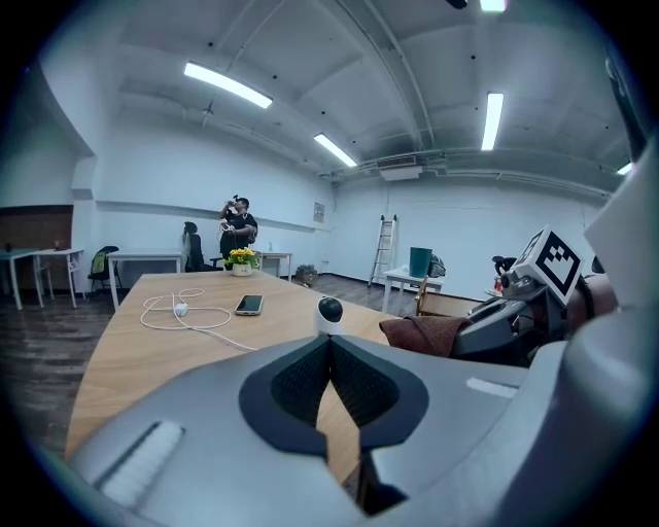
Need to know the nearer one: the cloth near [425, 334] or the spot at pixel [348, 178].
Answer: The cloth near [425, 334].
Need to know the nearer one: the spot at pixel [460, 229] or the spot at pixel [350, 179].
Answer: The spot at pixel [460, 229].
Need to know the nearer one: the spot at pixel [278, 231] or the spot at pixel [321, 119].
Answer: The spot at pixel [321, 119].
